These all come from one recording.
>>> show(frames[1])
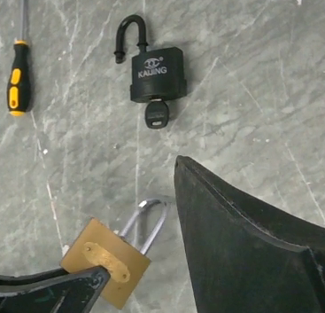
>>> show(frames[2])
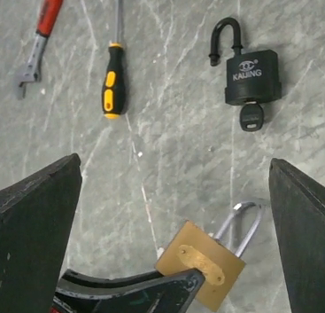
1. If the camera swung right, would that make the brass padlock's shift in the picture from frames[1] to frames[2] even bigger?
no
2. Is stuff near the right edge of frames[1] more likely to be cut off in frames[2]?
yes
